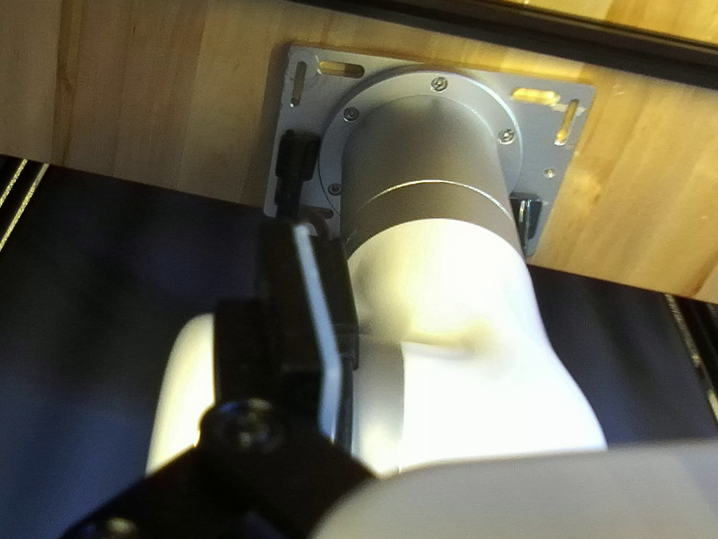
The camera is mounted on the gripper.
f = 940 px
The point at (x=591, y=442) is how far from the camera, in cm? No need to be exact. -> 36
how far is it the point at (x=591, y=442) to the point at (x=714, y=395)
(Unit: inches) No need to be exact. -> 20
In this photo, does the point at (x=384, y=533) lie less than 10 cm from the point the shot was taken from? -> yes
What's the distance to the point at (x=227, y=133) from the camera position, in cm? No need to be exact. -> 60
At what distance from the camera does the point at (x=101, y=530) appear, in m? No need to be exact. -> 0.09
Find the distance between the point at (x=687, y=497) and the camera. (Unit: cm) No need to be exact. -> 8
